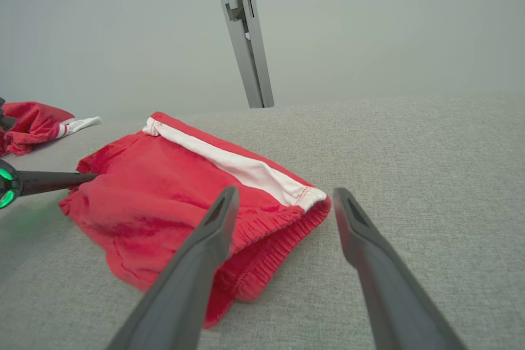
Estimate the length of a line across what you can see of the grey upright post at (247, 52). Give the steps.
Real size ≈ 7.8 cm
Edges: (235, 55), (264, 50)
Size in the image = √((264 - 235)² + (55 - 50)²) = 29 px
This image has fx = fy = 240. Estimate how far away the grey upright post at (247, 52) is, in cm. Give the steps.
Depth = focal length · real size / size in the image = 240 · 7.8 / 29 = 64.6 cm
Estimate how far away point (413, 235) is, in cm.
17.5
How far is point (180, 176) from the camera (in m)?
0.246
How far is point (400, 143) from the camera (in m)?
0.258
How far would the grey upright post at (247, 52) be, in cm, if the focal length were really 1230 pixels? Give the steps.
Depth = focal length · real size / size in the image = 1230 · 7.8 / 29 = 330.8 cm
